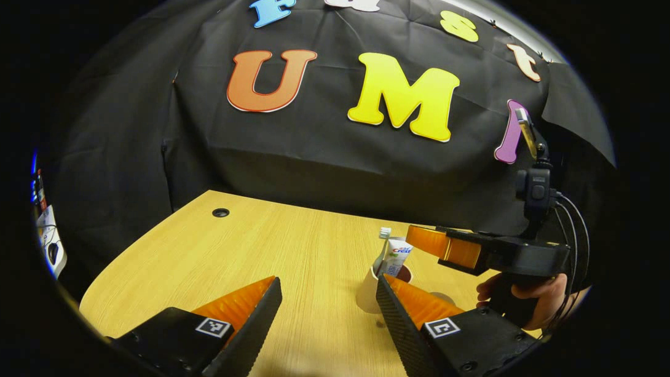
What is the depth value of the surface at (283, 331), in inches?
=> 8.5
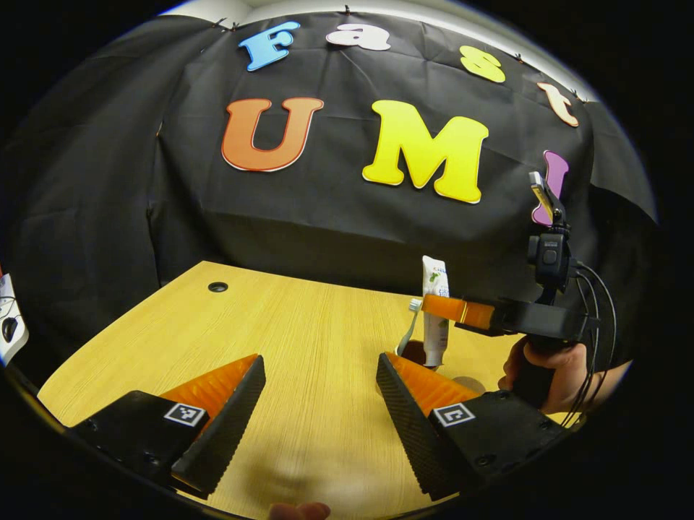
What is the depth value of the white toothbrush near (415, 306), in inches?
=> 11.6
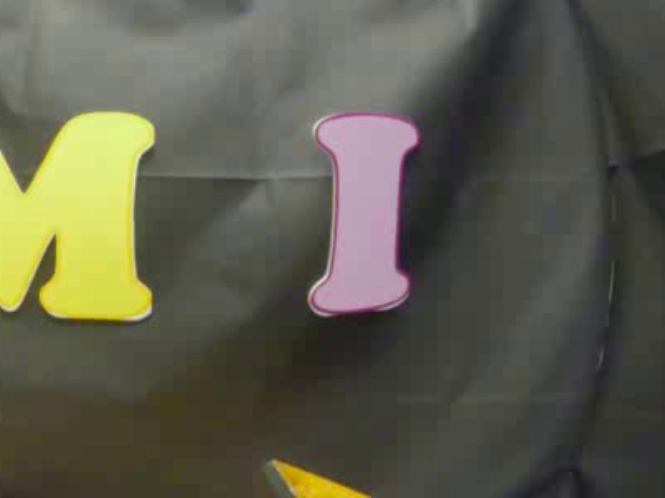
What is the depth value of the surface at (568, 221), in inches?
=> 34.9
